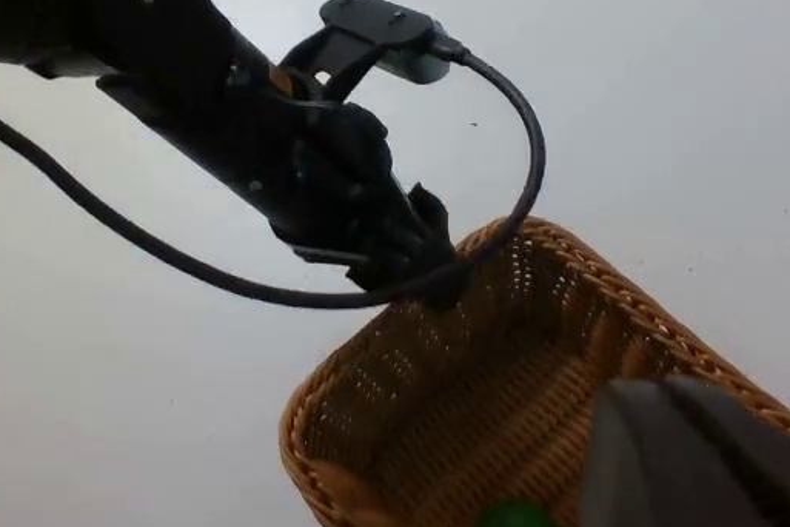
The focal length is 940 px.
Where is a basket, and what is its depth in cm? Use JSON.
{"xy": [447, 415], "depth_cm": 52.5}
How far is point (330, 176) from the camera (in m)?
0.394
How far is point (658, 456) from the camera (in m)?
0.097
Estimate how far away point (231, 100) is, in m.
0.355
